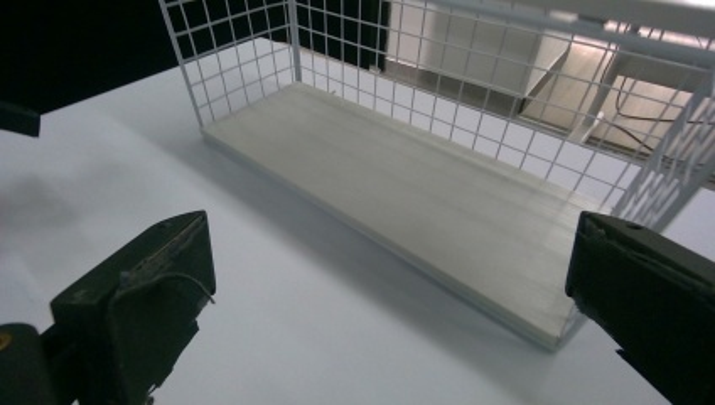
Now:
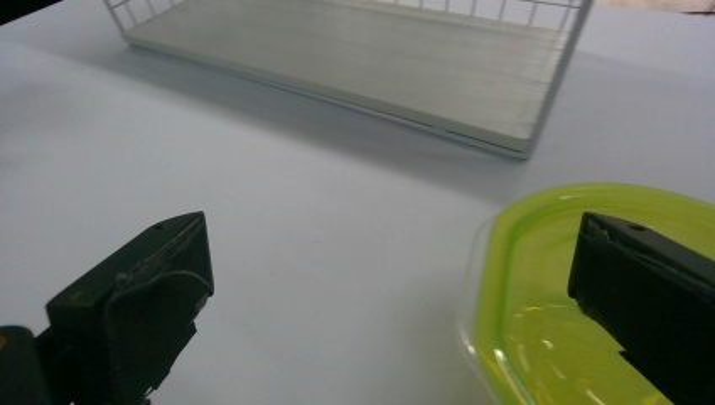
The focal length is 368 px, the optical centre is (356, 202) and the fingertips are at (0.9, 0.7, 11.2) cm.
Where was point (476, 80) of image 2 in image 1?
[515, 251]
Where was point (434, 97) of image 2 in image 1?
[472, 264]
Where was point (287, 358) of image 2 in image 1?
out of view
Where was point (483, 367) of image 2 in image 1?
out of view
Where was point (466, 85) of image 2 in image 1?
[503, 257]
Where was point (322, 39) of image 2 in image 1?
[377, 172]
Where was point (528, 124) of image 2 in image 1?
[562, 318]
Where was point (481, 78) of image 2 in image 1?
[520, 250]
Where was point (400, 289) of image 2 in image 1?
out of view
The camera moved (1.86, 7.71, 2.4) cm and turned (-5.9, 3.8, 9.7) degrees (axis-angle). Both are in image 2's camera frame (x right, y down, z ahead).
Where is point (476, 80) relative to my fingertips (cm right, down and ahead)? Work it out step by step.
Same point in image 1: (515, 251)
Lens distortion: small
Corrected for the turn = (515, 251) rotated by (5.9, -3.8, -9.7) degrees = (489, 188)
Shift in y = 188 - 80 = 108 px
Pixels from centre = 188 - 202 = -14 px
Depth = (focal length · move down - pixels from centre · move ahead) / shift = (368 · 7.71 - (-14) · 2.4) / 108 = (2837.28 - (-33.6)) / 108 = 2870.88 / 108 = 26.6 cm
Right of the camera = (x - centre x) · depth / focal length = (476 - 356) · 26.6 / 368 = 8.7 cm
Down from the camera = (y - centre y) · depth / focal length = (80 - 202) · 26.6 / 368 = -8.8 cm
Offset = (right, down, depth) - fingertips = (8.7, -8.8, 26.6) - (0.9, 0.7, 11.2) = (7.8, -9.5, 15.4) cm
Is that point where the fingertips would close? no
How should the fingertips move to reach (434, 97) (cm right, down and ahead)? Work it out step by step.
Same point in image 1: (472, 264)
Lens distortion: small
Corrected for the turn = (472, 264) rotated by (5.9, -3.8, -9.7) degrees = (450, 207)
Shift in y = 207 - 97 = 110 px
Pixels from centre = 207 - 202 = 5 px
Depth = (focal length · move down - pixels from centre · move ahead) / shift = (368 · 7.71 - 5 · 2.4) / 110 = (2837.28 - 12) / 110 = 2825.28 / 110 = 25.7 cm
Right of the camera = (x - centre x) · depth / focal length = (434 - 356) · 25.7 / 368 = 5.4 cm
Down from the camera = (y - centre y) · depth / focal length = (97 - 202) · 25.7 / 368 = -7.3 cm
Offset = (right, down, depth) - fingertips = (5.4, -7.3, 25.7) - (0.9, 0.7, 11.2) = (4.5, -8.0, 14.5) cm
Is that point where the fingertips would close? no
